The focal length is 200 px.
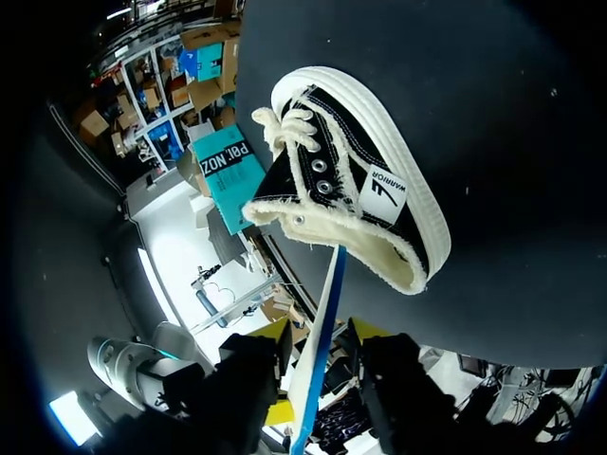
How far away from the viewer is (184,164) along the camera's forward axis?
2.153 metres

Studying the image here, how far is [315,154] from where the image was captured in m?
0.138

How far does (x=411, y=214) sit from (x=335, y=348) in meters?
2.731

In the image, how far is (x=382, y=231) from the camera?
0.138 m

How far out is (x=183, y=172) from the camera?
2203 millimetres

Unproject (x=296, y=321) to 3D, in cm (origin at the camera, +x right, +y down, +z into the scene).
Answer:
(-17.7, 71.2, 166.6)

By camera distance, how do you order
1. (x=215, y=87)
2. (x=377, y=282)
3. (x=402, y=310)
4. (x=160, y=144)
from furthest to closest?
(x=160, y=144) > (x=215, y=87) > (x=377, y=282) > (x=402, y=310)

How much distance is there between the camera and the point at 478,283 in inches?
5.61

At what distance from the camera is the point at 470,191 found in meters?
0.117

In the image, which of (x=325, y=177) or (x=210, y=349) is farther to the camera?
(x=210, y=349)

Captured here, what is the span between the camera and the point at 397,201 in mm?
138

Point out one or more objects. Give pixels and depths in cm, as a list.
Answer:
- shoe (379, 190): 13.6 cm
- shoebox (232, 171): 45.8 cm

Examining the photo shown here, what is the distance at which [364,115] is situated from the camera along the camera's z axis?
136mm

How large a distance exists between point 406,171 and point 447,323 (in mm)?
200

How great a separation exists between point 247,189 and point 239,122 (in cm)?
21.4

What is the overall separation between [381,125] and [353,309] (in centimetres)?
42.1

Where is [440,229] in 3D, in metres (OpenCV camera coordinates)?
(0.107, -0.010, 0.148)

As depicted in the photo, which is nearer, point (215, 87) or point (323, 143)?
point (323, 143)
